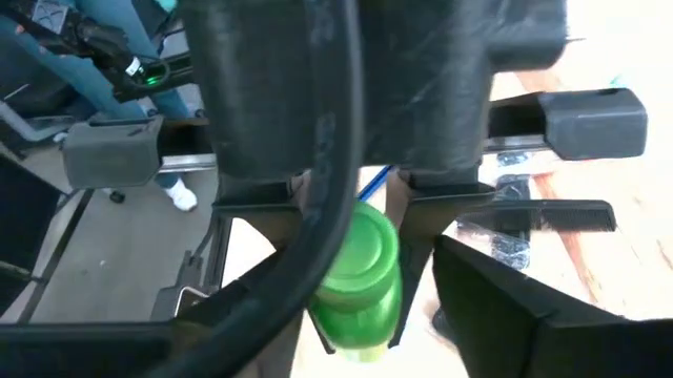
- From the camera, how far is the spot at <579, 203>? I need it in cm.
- Around 29.0 cm.
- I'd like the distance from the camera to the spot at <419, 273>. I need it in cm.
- About 12.9 cm.
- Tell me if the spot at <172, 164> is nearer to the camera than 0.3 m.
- Yes
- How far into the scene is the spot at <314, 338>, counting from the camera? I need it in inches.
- Roughly 11.4 in from the viewpoint.
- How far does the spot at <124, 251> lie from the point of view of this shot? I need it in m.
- The depth is 1.603 m.
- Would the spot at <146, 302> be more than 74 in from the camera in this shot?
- No
